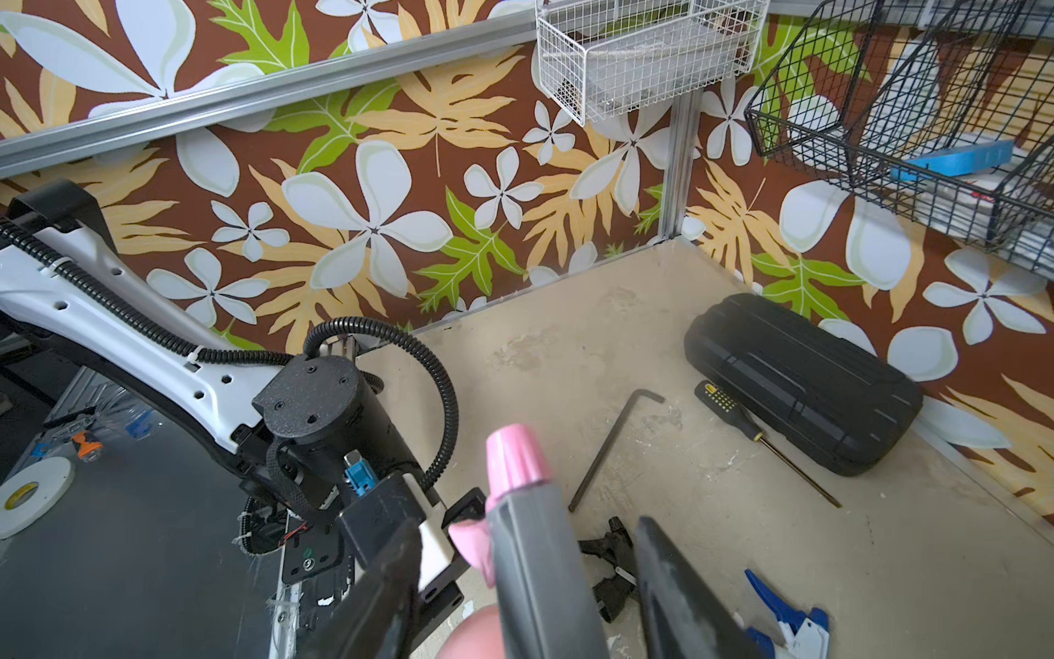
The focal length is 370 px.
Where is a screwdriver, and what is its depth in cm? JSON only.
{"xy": [715, 399], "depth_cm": 50.6}
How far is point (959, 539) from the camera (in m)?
0.385
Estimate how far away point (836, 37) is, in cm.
43.6
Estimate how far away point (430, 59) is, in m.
0.494
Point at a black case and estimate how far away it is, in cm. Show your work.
Location: (814, 385)
Endpoints: (765, 422), (829, 334)
Apparent size = sqrt((829 - 765)^2 + (422 - 334)^2) = 109 px
True size: about 14.2 cm
Depth = focal length * true size / apparent size = 370 * 14.2 / 109 = 48.2 cm
